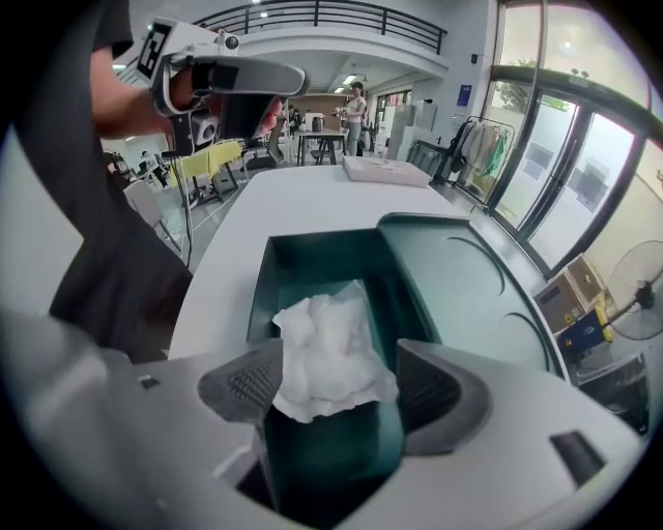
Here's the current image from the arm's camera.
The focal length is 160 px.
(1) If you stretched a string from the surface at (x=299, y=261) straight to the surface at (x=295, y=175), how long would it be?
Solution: Close to 0.389 metres.
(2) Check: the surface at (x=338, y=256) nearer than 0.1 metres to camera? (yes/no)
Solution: No.
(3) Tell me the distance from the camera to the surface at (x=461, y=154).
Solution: 1.926 metres from the camera.
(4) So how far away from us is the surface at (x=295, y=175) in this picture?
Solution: It's about 0.444 metres away.
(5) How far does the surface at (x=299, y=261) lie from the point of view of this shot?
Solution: 0.181 metres, roughly.
